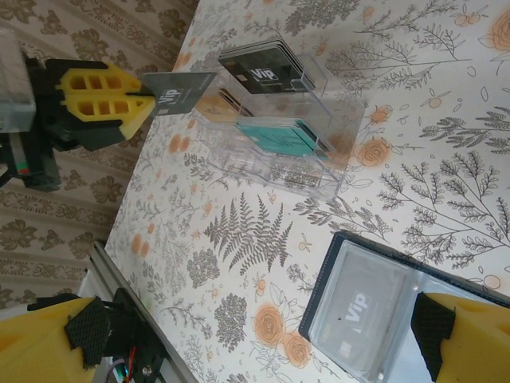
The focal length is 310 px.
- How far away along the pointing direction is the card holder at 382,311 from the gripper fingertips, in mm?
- The card holder at 382,311 is 106 millimetres ahead.
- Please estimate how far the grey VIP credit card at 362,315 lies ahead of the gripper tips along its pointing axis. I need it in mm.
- The grey VIP credit card at 362,315: 113 millimetres.
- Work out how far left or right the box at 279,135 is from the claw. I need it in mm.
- That's 21 millimetres to the right.
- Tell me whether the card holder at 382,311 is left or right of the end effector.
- Looks like right.
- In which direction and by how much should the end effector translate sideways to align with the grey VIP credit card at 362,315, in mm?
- Something like 84 millimetres to the right.
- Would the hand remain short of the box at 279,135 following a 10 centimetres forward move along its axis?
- Yep
